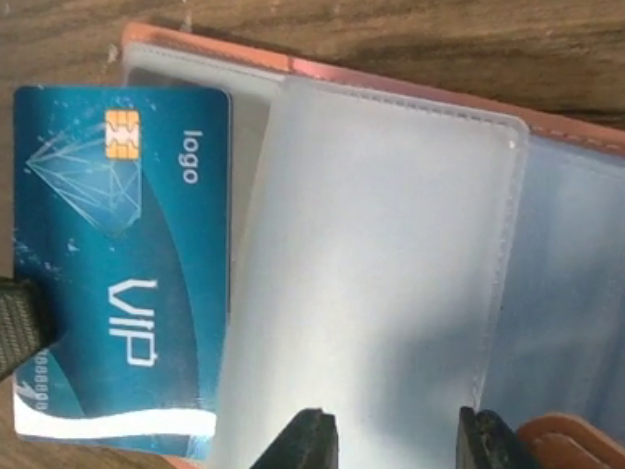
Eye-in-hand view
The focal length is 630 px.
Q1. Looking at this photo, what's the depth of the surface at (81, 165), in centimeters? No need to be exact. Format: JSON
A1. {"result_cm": 15}

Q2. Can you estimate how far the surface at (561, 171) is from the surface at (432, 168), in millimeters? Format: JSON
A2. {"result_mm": 19}

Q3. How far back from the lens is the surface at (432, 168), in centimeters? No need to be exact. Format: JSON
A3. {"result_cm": 9}

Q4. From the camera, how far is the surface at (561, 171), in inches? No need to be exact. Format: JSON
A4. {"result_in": 4}

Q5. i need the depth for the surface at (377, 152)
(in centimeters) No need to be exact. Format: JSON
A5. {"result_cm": 10}

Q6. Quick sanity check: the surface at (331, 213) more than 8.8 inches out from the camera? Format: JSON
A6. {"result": false}

